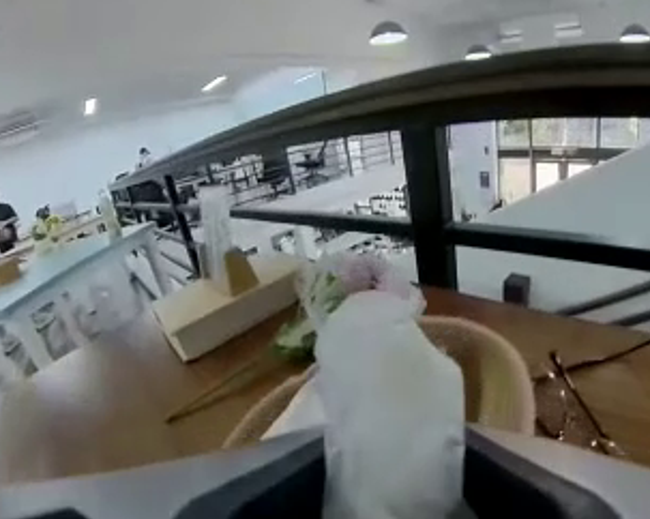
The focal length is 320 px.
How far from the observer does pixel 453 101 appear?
13.90 inches

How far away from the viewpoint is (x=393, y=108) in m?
0.41

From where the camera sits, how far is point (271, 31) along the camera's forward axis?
4.09 metres

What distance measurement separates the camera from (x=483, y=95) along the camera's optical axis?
1.051 ft

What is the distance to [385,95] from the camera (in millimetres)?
403

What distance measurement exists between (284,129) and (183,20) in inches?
174.39

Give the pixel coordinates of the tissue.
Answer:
(380,342)

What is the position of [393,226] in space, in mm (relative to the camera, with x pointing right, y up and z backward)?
(127, 63, -596)

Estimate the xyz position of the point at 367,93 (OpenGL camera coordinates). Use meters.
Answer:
(0.051, 0.232, -0.420)

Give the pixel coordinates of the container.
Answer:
(494, 357)

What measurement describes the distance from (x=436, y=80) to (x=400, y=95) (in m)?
0.06

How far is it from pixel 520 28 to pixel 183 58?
208.59 inches

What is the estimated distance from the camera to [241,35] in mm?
3963

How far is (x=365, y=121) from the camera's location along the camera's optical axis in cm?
46.1

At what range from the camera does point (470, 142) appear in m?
6.99
